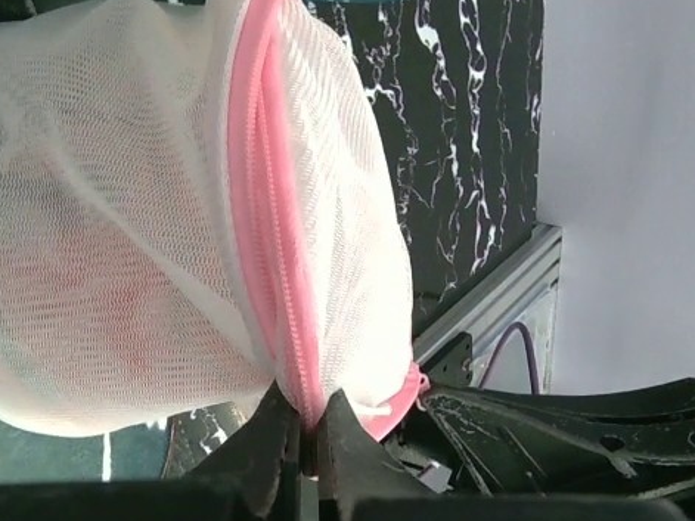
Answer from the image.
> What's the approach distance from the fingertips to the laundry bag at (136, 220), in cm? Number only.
2.7
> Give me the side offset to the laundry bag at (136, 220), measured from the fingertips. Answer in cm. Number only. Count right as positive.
-4.4
